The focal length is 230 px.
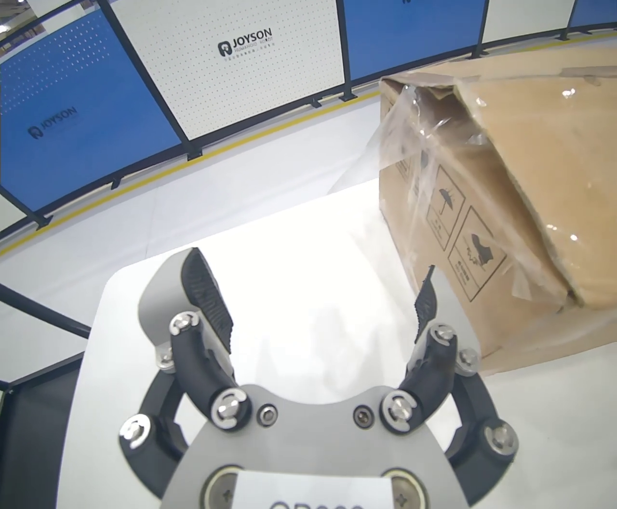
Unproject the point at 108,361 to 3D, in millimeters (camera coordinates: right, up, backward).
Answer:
(-261, -135, -273)

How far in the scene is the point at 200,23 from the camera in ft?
4.604

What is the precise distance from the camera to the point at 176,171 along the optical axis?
185.7 centimetres

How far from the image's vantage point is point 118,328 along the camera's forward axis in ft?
0.985

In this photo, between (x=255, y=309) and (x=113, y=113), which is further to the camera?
(x=113, y=113)

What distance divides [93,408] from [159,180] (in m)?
2.030

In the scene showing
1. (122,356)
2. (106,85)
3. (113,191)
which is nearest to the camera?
(122,356)

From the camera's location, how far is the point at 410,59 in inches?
79.28

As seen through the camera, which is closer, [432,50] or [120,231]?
[120,231]

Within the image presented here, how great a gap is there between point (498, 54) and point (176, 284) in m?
3.470

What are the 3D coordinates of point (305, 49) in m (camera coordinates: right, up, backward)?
(-0.075, 1.594, -1.716)

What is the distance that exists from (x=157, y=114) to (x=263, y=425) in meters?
2.283

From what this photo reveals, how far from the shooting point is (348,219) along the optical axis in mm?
336

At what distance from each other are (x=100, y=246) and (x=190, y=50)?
1.458m

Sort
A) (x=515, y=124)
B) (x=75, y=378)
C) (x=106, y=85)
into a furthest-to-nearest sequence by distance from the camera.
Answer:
(x=106, y=85) > (x=75, y=378) > (x=515, y=124)

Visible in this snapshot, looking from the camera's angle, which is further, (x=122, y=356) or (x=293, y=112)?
(x=293, y=112)

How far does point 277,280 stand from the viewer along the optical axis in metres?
0.297

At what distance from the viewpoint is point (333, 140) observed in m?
1.660

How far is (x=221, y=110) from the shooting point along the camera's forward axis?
5.962 ft

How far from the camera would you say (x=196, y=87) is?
1.650 m

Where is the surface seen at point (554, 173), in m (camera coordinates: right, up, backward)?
(0.095, 0.032, -0.084)

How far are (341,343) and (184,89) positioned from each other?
2.159m

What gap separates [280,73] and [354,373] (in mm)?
2228
